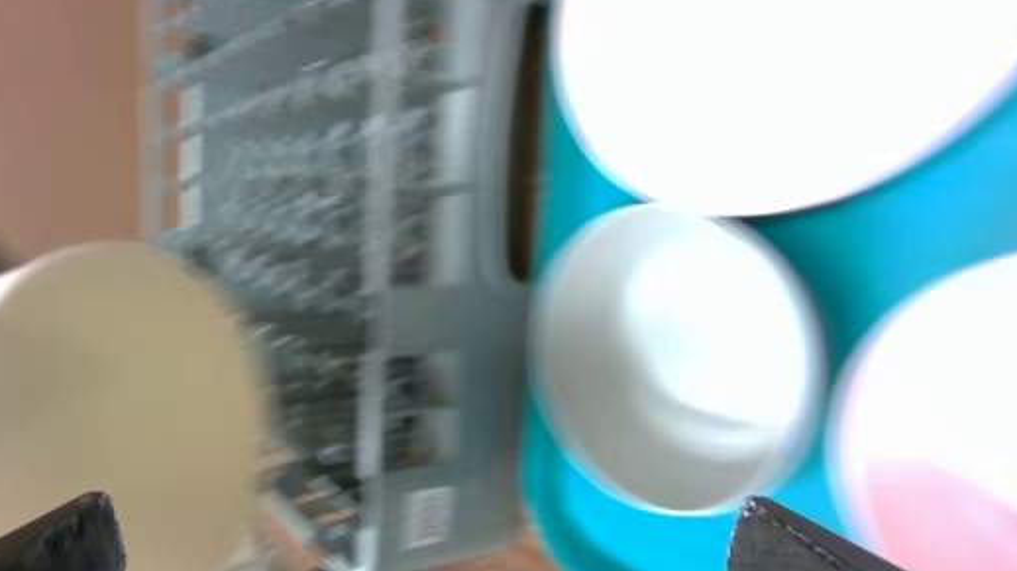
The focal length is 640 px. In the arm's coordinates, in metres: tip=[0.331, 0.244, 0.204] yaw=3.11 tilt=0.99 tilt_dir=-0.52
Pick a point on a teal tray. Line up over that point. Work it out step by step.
Teal tray: pixel (963, 210)
Going straight down, the gripper lands at: (849, 404)
Gap right in the picture ≈ 0.015 m
Gap up in the picture ≈ 0.061 m
Picture right, in the arm's axes = (cos(yaw), sin(yaw)) = (cos(3.11), sin(3.11)) = (-1.000, 0.032)
Picture up, in the arm's axes = (-sin(yaw), cos(yaw)) = (-0.032, -1.000)
Move = gap right · picture right + gap up · picture up = 0.015 · (-1.000, 0.032) + 0.061 · (-0.032, -1.000) = (-0.017, -0.061) m
Target = tip + move = (0.331, 0.244) + (-0.017, -0.061) = (0.314, 0.183) m
Length of the move = √((-0.017)² + (-0.061)²) = 0.063 m
Lined up before moving (within 0.02 m)? 0.063 ≥ 0.02, so no
